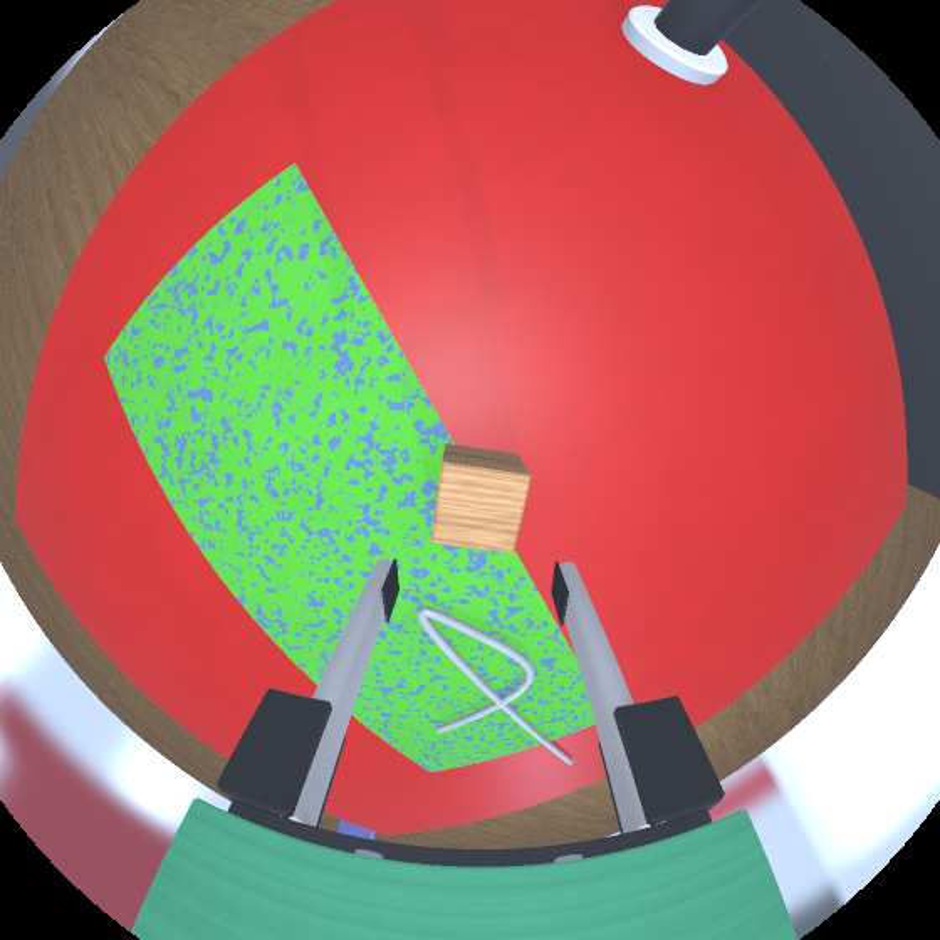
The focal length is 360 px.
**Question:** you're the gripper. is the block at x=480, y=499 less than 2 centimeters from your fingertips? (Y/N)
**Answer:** N

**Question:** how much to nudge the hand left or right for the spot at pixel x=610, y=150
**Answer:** right by 8.2 centimeters

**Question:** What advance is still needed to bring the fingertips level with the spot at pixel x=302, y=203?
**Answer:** 5.8 centimeters

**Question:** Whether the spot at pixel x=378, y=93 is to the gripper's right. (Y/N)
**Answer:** N

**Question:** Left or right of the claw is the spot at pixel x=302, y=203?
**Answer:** left

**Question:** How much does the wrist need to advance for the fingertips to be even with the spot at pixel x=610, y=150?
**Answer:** 6.7 centimeters

